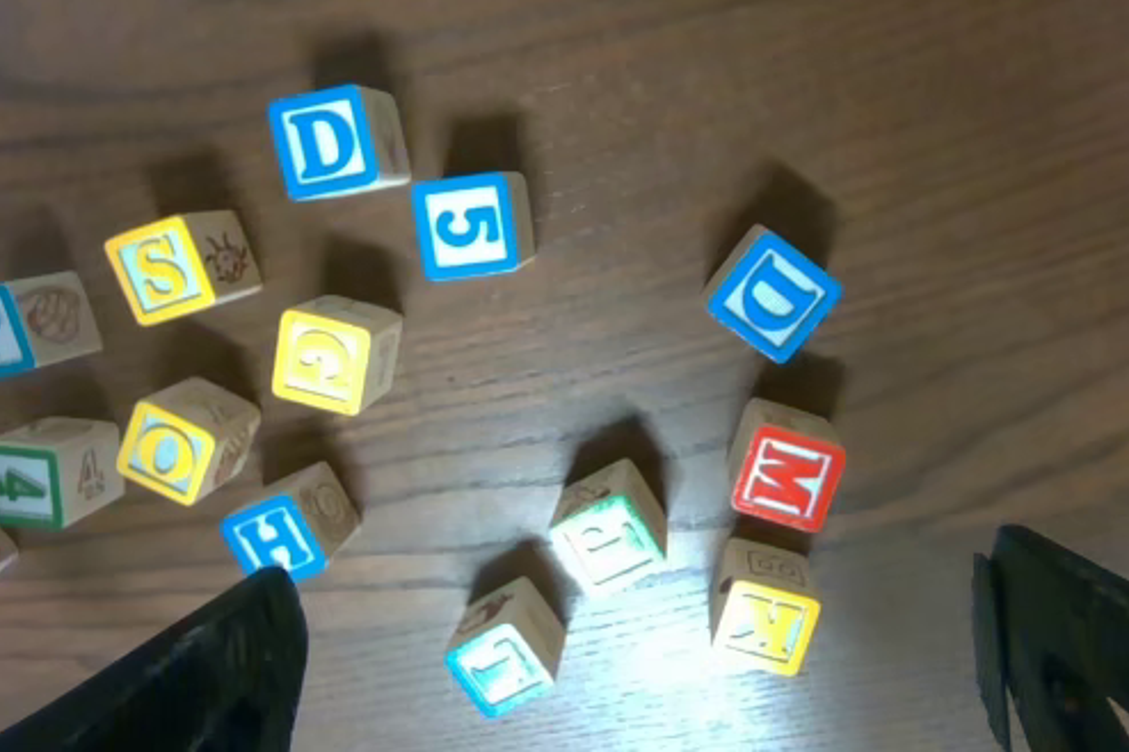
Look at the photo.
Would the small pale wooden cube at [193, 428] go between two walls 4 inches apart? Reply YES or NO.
YES
